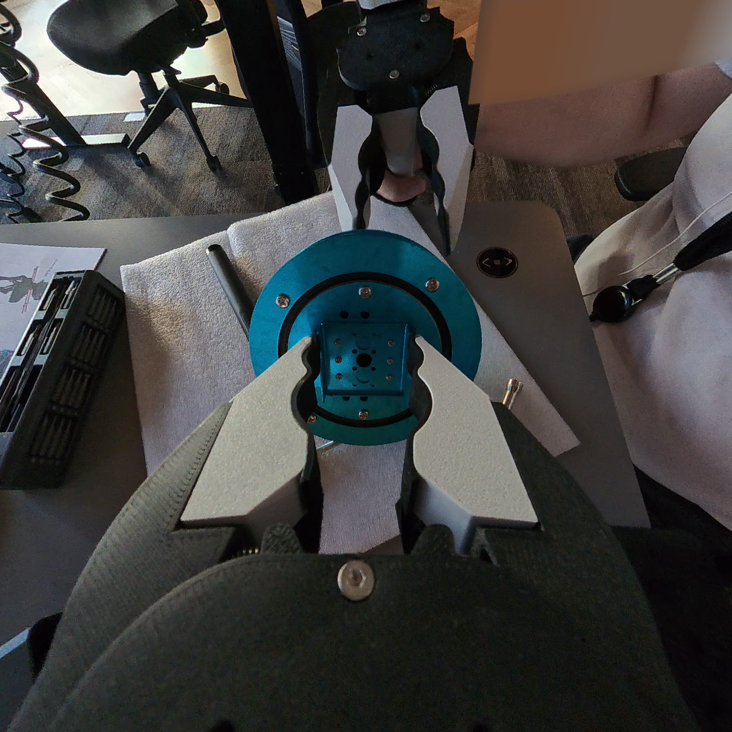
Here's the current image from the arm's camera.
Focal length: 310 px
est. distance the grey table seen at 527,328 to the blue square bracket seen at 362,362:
163 millimeters
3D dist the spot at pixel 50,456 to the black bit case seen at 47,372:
59 millimeters
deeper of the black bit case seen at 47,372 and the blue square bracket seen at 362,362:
The black bit case
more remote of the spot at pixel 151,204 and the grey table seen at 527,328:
The spot at pixel 151,204
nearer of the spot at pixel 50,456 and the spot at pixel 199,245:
The spot at pixel 50,456
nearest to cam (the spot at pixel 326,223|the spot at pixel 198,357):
The spot at pixel 198,357
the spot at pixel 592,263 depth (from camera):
302 millimeters
